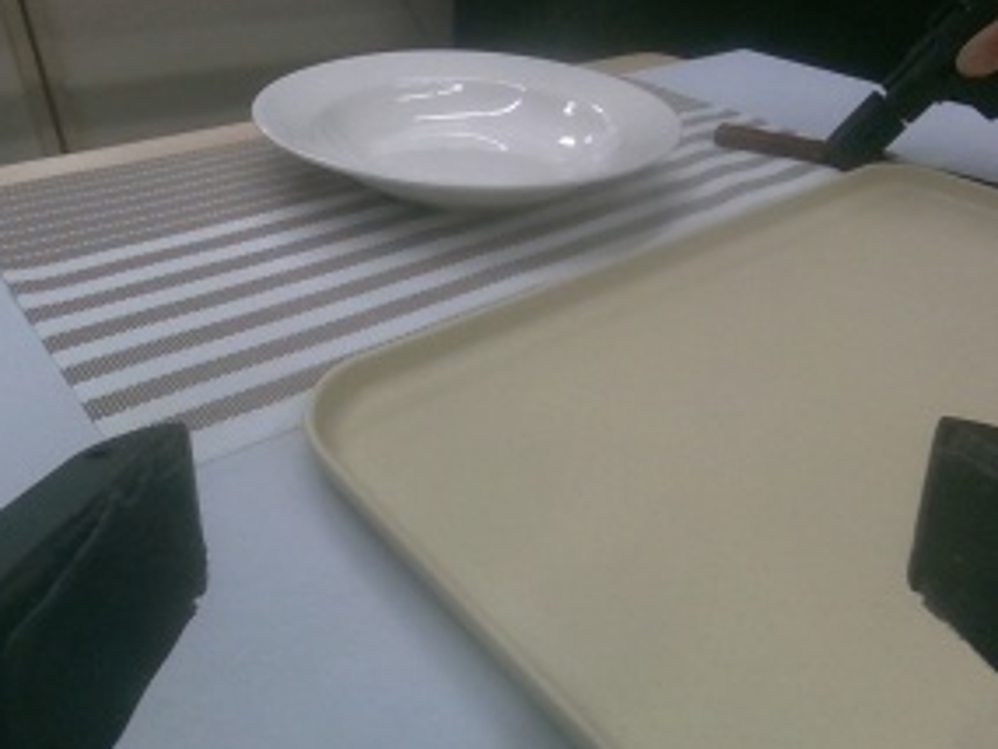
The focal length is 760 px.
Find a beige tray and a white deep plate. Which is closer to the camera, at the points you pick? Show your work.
Beige tray: pixel (632, 453), depth: about 22.8 cm
White deep plate: pixel (467, 131), depth: about 43.3 cm
Comparison: 22.8 < 43.3
Closer: beige tray
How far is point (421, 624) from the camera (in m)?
0.180
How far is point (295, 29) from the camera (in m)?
1.546
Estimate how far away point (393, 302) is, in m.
0.294
